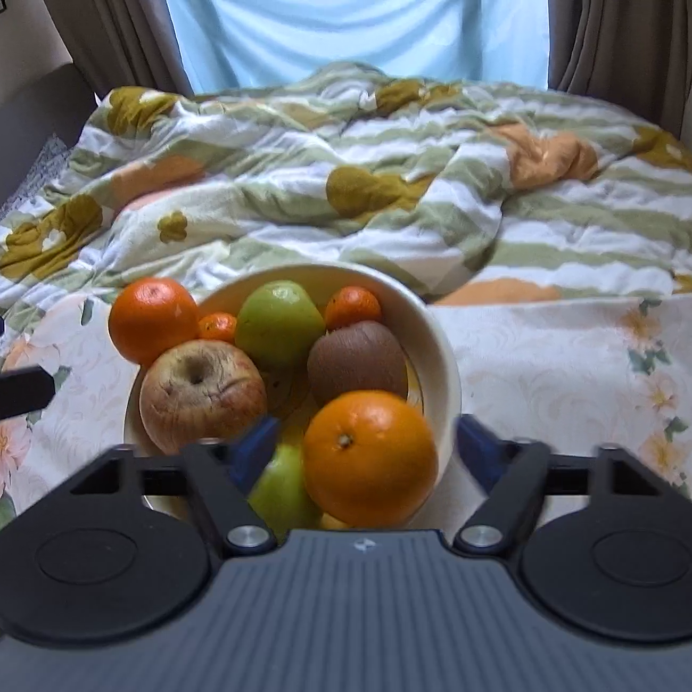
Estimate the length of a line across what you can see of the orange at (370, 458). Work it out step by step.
True span ≈ 5.2 cm
Endpoints: (304, 462), (436, 455)
Apparent span = √((436 - 304)² + (462 - 455)²) = 132 px
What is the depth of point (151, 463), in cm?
8.1
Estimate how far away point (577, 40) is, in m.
0.772
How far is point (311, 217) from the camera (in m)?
0.619
